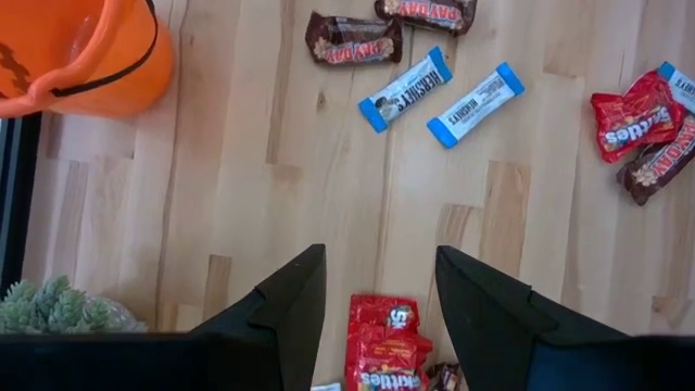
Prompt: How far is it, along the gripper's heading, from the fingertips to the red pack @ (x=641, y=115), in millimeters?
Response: approx. 236 mm

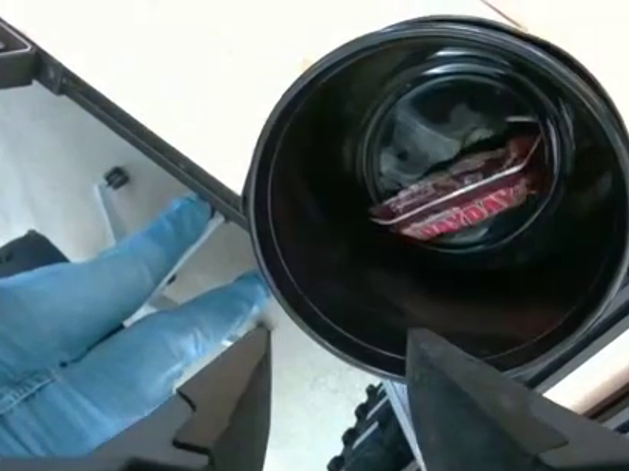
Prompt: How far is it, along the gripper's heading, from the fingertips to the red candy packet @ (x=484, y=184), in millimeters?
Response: approx. 169 mm

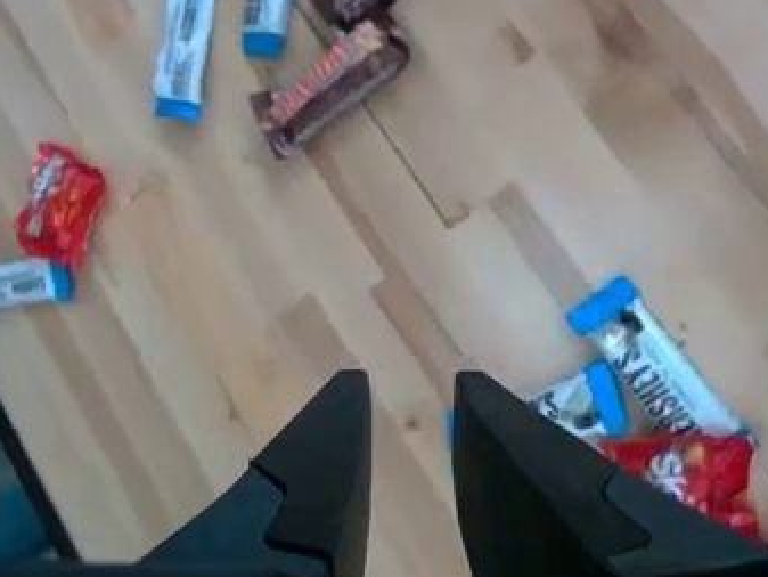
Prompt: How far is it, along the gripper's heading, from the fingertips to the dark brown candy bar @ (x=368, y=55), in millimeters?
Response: approx. 304 mm

